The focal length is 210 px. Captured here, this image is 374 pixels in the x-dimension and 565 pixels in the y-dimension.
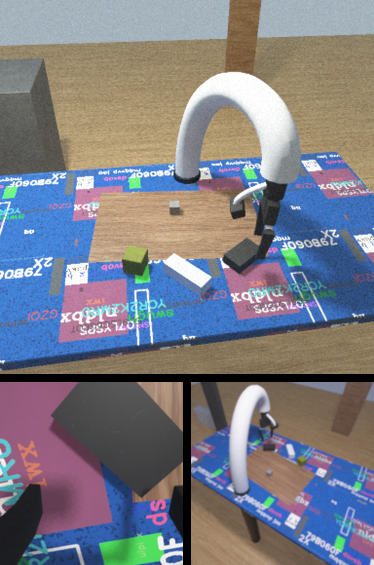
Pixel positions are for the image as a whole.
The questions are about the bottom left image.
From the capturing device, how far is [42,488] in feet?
0.639

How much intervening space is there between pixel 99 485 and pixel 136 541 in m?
0.072

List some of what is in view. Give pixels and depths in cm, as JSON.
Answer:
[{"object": "block", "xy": [124, 430], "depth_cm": 14.7}]

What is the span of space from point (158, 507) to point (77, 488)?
3.08 inches

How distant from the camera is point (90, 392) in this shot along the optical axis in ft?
0.456

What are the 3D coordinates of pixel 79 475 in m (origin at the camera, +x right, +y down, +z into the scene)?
(-0.011, 0.002, 0.190)

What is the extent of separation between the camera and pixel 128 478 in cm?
16.0

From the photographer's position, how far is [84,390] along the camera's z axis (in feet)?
0.454

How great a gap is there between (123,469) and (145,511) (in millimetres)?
65

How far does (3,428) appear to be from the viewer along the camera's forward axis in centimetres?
17.6

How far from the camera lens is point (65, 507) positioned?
0.202 m

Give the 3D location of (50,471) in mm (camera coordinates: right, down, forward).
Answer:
(-37, -2, 189)

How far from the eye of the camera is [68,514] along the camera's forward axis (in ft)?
0.670

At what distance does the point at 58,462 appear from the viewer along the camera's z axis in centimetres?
18.6
